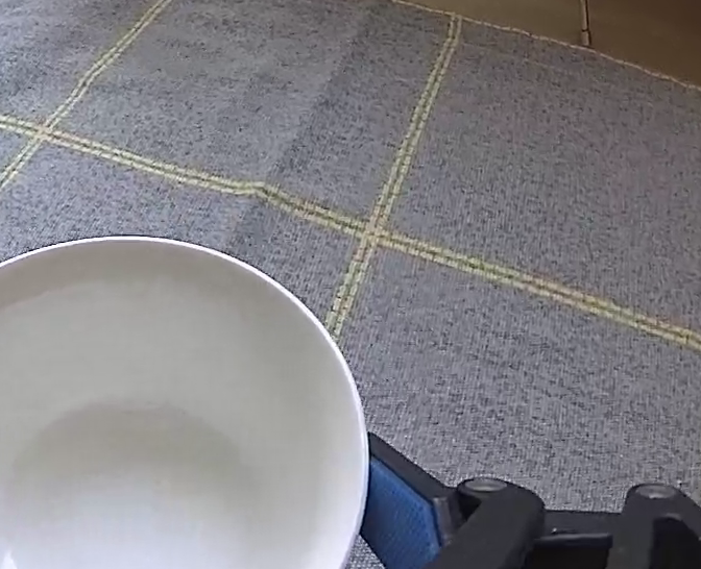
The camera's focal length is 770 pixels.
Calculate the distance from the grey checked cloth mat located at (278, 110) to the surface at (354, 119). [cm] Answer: 3.4
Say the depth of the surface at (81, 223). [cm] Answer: 29.4
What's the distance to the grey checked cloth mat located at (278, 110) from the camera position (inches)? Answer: 13.3
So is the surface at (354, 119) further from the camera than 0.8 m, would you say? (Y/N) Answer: N
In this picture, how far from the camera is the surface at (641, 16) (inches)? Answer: 16.3
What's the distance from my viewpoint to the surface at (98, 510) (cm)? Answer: 15.4
